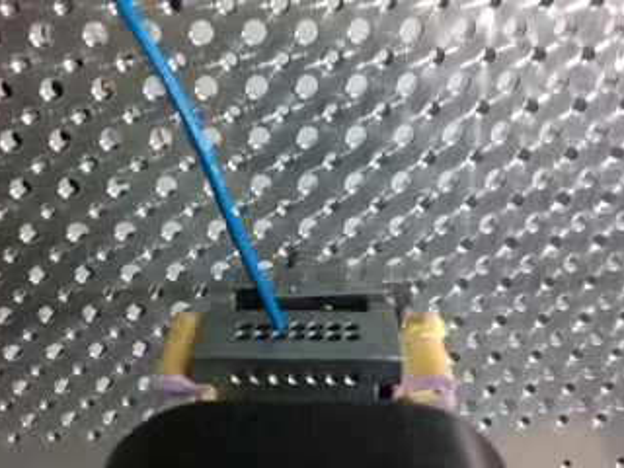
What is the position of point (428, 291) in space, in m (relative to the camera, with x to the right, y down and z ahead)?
(0.054, 0.027, 0.271)

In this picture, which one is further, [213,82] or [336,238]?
[336,238]

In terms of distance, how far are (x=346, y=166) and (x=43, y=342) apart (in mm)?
162

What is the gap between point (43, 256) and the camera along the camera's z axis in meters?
0.256

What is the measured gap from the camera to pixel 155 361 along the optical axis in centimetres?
27.9

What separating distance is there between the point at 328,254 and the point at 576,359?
0.137 metres

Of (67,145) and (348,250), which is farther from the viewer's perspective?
(348,250)

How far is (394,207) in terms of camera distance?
0.839 ft

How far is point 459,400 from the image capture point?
29.6 cm

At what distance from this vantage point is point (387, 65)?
0.763 feet

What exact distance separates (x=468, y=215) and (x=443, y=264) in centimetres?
2.5

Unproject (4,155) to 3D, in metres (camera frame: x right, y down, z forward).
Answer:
(-0.125, -0.032, 0.238)

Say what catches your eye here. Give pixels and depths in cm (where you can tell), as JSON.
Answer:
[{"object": "table", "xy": [515, 195], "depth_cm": 25.9}, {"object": "rigid connector", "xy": [312, 357]}]

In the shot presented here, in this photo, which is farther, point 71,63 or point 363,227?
point 363,227

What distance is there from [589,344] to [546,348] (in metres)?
0.021

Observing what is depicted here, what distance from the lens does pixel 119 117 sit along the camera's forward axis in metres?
0.235

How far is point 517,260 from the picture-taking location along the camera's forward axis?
0.880 feet

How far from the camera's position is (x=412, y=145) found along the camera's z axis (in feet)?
0.805
